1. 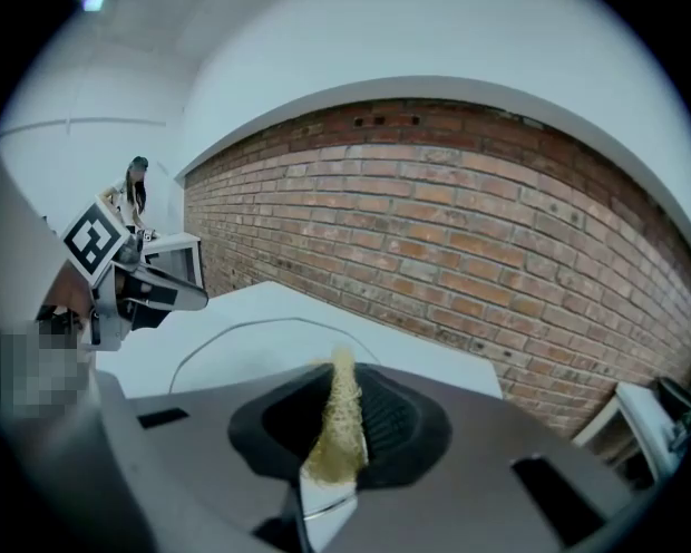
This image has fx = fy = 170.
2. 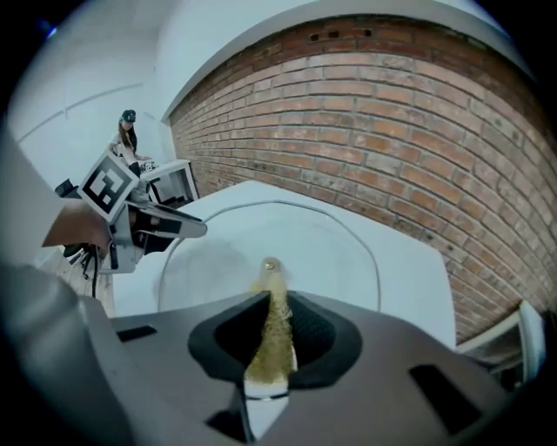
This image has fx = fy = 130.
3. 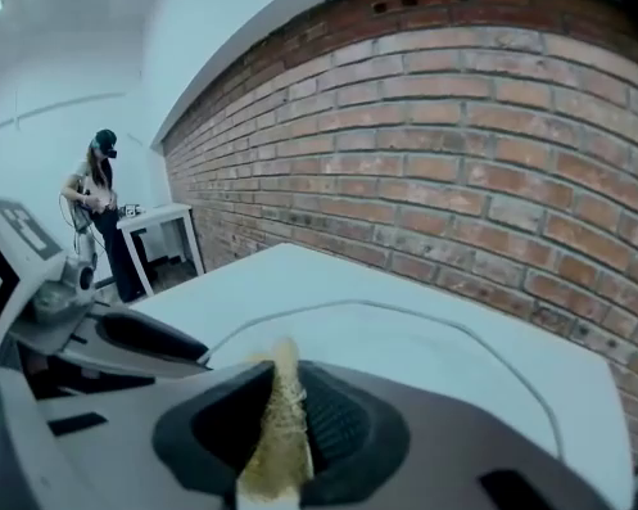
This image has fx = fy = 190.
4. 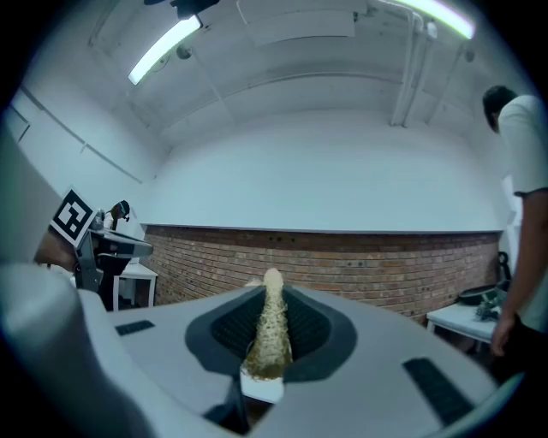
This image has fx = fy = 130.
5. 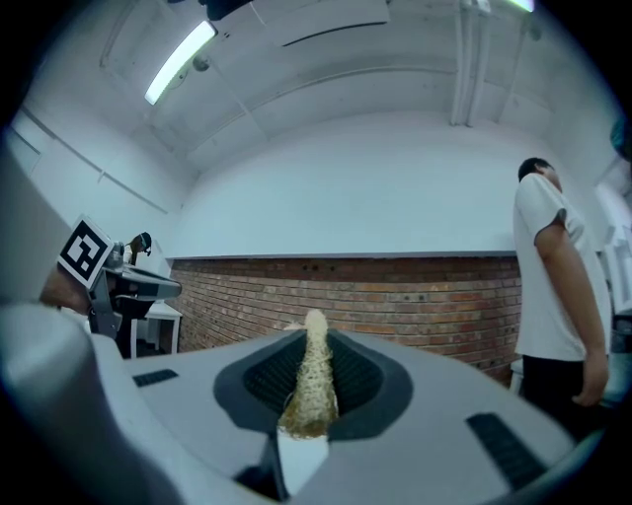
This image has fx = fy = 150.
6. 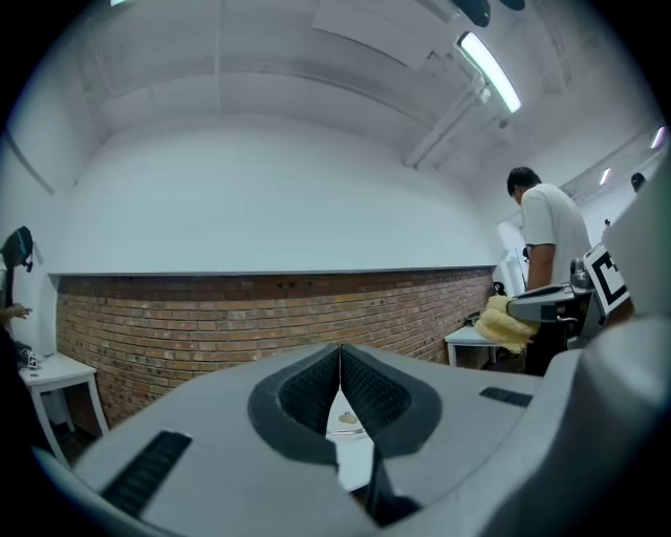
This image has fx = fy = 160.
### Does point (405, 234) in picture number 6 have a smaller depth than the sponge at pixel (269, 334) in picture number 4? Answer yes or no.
No

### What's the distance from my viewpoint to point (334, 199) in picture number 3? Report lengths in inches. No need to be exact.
22 inches

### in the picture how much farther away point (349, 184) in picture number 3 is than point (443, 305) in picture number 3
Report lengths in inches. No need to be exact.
8 inches

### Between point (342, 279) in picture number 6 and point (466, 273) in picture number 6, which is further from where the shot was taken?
Point (466, 273) in picture number 6

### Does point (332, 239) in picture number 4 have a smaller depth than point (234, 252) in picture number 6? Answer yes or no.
No

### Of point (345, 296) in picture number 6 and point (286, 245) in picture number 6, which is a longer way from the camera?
Point (345, 296) in picture number 6

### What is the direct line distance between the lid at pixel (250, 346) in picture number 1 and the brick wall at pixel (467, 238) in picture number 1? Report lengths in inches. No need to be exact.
24 inches

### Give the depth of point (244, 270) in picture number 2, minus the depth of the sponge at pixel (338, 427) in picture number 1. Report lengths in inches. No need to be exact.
6 inches

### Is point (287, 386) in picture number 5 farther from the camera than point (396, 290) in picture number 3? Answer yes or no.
No

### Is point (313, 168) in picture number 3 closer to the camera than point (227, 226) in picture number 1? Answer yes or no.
Yes

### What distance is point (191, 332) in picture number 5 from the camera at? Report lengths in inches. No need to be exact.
46 inches

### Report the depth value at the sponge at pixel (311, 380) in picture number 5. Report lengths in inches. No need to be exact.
3 inches

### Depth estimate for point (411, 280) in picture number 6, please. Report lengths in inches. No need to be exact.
53 inches

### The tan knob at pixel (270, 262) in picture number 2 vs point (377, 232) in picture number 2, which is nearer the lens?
The tan knob at pixel (270, 262) in picture number 2

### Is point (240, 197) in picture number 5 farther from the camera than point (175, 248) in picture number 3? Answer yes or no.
No

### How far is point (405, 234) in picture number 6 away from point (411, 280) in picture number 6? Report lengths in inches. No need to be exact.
16 inches

